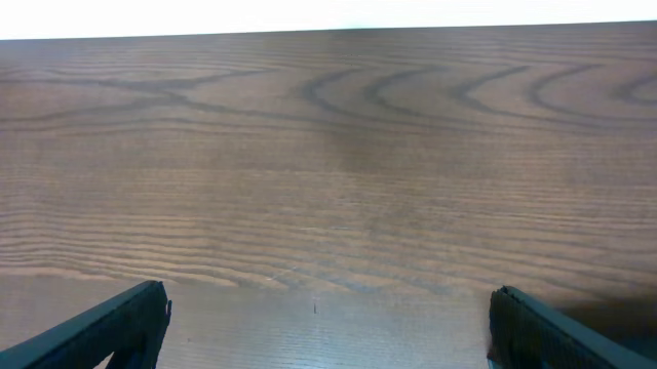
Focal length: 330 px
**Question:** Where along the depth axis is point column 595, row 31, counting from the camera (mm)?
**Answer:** Depth: 439 millimetres.

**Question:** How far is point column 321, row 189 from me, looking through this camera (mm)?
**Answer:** 417 millimetres, roughly.

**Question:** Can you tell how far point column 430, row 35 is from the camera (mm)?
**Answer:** That's 461 millimetres.

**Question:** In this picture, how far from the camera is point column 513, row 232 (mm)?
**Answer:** It's roughly 382 millimetres from the lens.

